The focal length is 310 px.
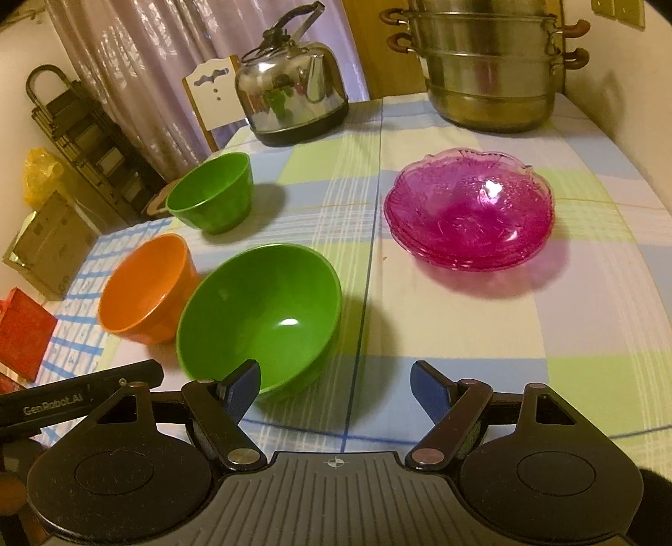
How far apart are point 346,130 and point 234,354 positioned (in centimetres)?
49.1

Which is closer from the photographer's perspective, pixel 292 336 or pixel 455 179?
pixel 292 336

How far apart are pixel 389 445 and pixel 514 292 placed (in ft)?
0.604

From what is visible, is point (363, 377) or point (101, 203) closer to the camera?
point (363, 377)

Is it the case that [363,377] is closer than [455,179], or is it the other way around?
[363,377]

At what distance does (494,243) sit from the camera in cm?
29.6

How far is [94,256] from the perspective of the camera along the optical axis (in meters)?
1.229

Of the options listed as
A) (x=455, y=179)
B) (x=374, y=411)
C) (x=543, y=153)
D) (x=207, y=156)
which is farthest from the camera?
(x=207, y=156)

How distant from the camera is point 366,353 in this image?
281mm

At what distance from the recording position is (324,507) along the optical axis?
0.144 ft

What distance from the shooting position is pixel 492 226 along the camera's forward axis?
1.014ft

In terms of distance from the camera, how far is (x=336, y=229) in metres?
0.398

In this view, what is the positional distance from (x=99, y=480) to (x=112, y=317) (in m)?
0.369

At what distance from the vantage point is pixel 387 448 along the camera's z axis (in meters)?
0.223

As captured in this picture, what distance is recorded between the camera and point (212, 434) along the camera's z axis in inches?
2.53

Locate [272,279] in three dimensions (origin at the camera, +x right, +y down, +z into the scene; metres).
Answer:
(-0.061, -0.010, 0.305)

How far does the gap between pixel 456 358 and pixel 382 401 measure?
7.3cm

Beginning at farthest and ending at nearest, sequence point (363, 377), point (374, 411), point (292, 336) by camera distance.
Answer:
point (292, 336) > point (363, 377) > point (374, 411)

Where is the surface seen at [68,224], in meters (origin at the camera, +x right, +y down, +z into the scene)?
(-1.348, -0.328, 1.134)

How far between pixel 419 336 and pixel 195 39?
1.800m

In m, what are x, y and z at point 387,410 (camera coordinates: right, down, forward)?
(0.043, 0.099, 0.243)

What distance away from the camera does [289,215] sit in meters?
0.444

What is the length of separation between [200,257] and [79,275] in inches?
51.69
